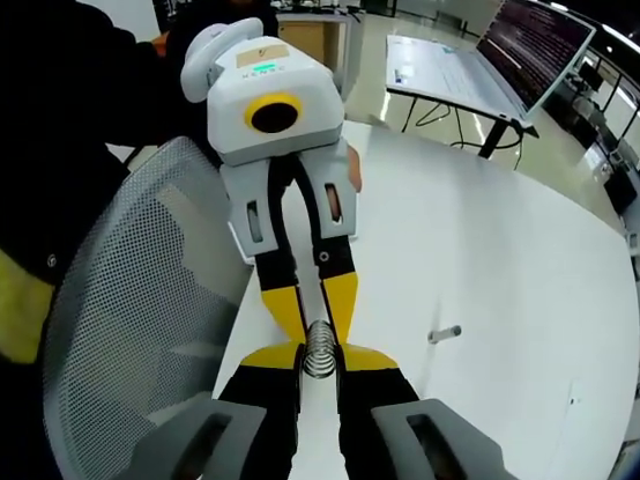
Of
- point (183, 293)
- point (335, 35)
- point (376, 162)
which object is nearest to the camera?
point (183, 293)

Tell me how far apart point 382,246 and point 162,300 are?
27.6 cm

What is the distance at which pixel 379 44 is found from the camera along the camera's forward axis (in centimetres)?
213.4

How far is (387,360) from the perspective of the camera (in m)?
0.09

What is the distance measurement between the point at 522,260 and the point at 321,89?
412 millimetres

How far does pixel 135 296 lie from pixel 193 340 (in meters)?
0.10

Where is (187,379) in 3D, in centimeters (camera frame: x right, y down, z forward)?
(-16.8, 18.0, 24.3)

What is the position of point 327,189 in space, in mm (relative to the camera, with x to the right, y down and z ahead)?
(5, -32, 150)

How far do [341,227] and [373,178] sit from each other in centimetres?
26.1

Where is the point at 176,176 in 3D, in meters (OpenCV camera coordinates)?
(-0.141, -0.063, 0.206)

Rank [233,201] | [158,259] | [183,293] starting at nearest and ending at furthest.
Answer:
[233,201] → [158,259] → [183,293]

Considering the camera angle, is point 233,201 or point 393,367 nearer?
point 393,367

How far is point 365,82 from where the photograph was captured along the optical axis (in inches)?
78.07

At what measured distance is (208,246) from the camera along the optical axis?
0.26m

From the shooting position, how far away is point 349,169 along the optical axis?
15.1cm

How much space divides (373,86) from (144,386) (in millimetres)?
2497

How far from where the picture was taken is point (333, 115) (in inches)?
4.61

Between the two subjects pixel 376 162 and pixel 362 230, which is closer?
pixel 362 230

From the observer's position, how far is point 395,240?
324 millimetres

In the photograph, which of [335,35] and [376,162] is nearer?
[376,162]

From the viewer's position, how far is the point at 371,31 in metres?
2.06

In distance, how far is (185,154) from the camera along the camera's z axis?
206 millimetres

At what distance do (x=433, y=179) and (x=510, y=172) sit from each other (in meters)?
0.23
